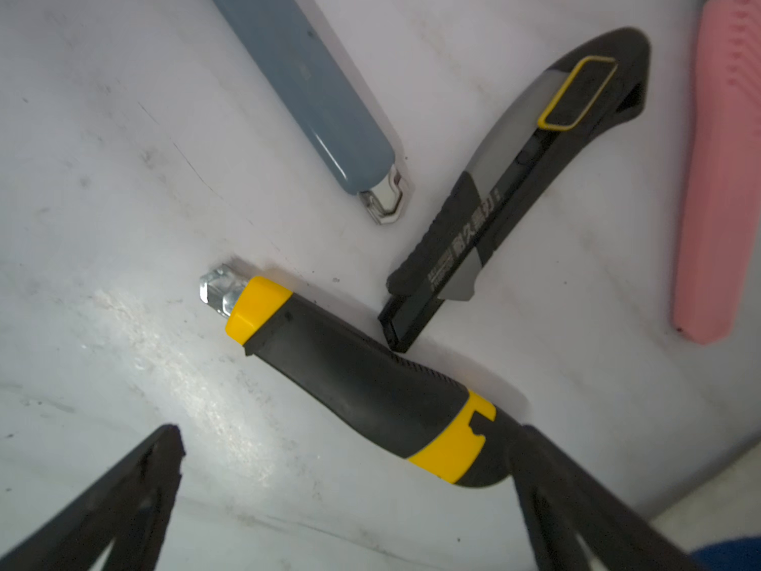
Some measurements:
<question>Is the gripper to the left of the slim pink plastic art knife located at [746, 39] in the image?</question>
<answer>yes</answer>
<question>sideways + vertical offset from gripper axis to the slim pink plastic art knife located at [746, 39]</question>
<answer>right: 171 mm, up: 99 mm</answer>
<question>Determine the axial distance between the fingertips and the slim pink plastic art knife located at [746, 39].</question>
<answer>107 mm</answer>
